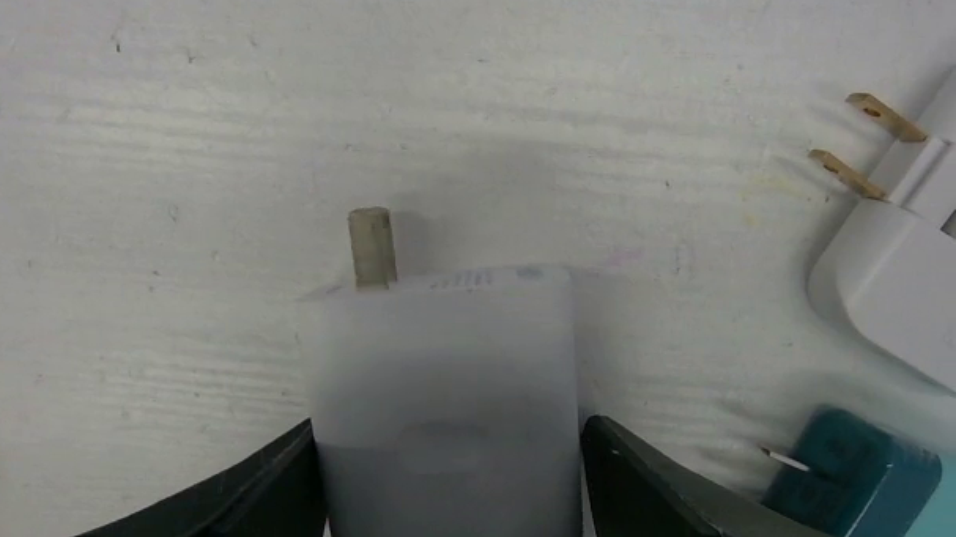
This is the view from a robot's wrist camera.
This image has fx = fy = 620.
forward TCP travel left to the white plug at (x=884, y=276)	0.4 inches.
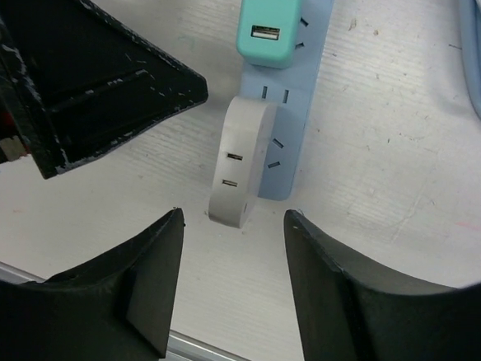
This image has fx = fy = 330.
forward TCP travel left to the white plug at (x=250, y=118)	1.2 inches.
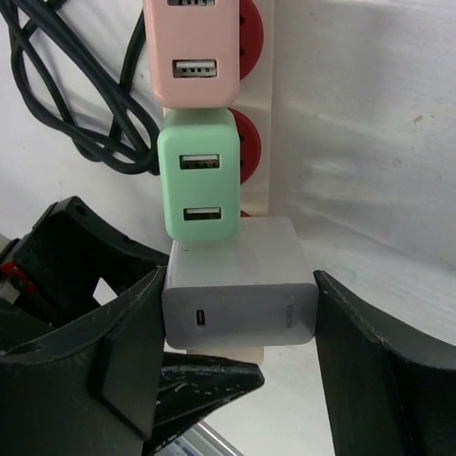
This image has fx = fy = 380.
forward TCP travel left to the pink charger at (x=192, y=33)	1.2 inches.
